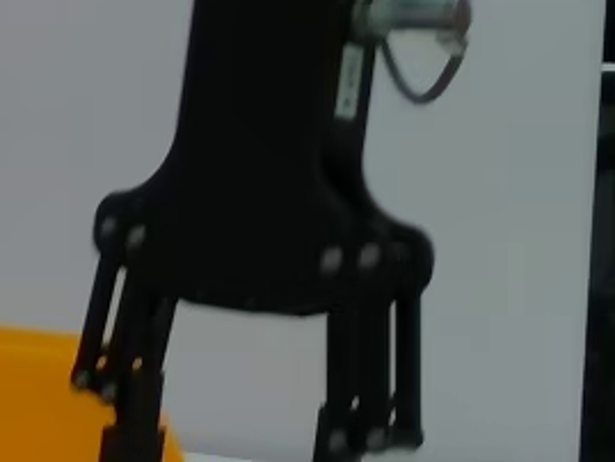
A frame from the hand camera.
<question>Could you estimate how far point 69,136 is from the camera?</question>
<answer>88.6 centimetres</answer>
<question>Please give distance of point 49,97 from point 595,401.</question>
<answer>93.8 centimetres</answer>
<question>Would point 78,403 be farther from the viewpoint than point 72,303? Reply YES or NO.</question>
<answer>NO</answer>
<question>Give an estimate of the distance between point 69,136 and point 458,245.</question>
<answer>25.6 centimetres</answer>
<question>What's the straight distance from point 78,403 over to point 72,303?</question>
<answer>36.4 centimetres</answer>
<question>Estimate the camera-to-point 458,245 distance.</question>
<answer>84.1 centimetres</answer>
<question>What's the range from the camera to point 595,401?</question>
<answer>163.3 centimetres</answer>
